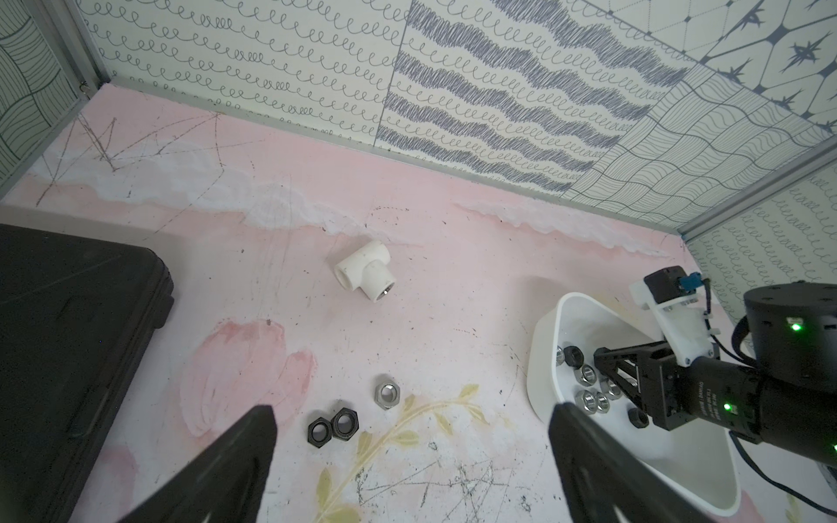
Query: Moving the white T-shaped fitting at (362, 271) toward the silver nut at (388, 391): up or down, as seen in the picture?
Result: Down.
Query: Quick check: is the white T-shaped fitting at (362, 271) narrow enough for fingers that open to 20 millimeters? Return a boolean.
Result: False
